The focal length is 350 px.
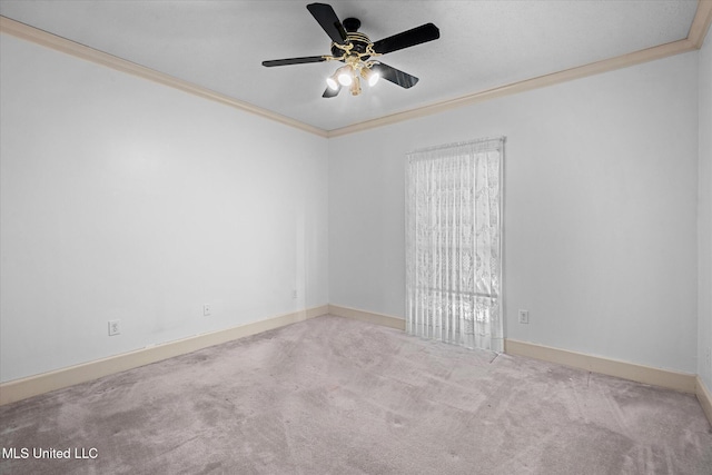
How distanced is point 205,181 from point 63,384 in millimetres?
2079

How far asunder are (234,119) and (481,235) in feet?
9.76

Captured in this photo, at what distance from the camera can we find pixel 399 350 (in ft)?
11.6

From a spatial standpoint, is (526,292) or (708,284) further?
(526,292)

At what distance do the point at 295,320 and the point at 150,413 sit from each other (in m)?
2.31

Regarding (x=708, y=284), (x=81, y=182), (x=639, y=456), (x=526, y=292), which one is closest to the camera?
(x=639, y=456)

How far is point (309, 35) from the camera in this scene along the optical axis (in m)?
2.54

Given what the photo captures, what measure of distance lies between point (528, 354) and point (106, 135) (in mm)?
4278

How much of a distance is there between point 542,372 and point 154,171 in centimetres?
391

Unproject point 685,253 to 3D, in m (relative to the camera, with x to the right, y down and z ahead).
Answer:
(2.52, 0.12, 2.65)

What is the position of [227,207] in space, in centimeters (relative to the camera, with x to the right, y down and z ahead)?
(-142, -33, 384)

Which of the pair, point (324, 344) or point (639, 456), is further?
point (324, 344)

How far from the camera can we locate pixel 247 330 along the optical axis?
3.99 metres

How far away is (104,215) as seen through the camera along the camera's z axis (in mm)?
2906

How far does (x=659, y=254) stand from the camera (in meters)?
2.74

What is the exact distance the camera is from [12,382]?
2449 mm

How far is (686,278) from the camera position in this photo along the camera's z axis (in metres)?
2.65

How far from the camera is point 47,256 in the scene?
262cm

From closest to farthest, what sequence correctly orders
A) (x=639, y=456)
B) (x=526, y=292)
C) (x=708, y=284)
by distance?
(x=639, y=456)
(x=708, y=284)
(x=526, y=292)

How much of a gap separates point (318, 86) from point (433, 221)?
1.88 metres

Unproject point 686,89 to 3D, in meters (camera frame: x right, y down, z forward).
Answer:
(2.52, -1.13, 2.64)

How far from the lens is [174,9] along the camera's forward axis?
2.29m
